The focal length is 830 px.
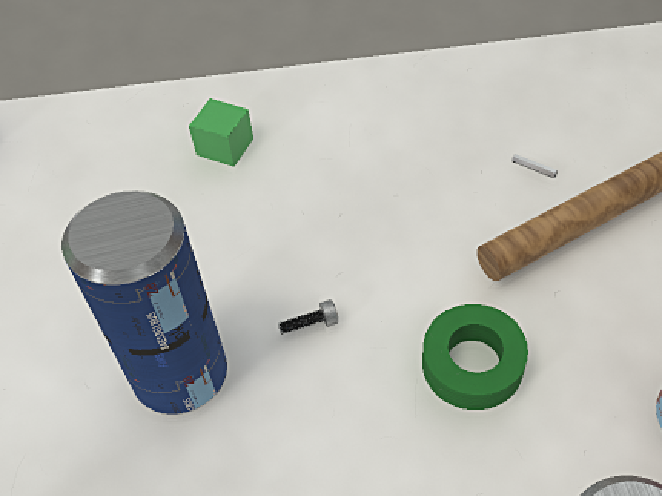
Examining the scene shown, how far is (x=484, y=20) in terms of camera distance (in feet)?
5.719

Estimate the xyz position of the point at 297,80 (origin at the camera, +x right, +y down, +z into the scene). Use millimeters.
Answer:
(-25, -127, 641)

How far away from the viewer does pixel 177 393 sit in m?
0.454

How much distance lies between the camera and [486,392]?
1.479 ft

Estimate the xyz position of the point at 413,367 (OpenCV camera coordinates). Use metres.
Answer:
(0.049, 0.070, 0.485)

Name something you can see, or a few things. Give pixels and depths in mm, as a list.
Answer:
- bolt (312,318): 498 mm
- can (148,298): 385 mm

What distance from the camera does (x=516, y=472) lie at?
0.441 meters

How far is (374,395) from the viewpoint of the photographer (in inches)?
18.72

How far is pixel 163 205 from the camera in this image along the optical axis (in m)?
0.393

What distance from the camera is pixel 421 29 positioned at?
5.681 feet

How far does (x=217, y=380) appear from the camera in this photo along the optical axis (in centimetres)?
47.1
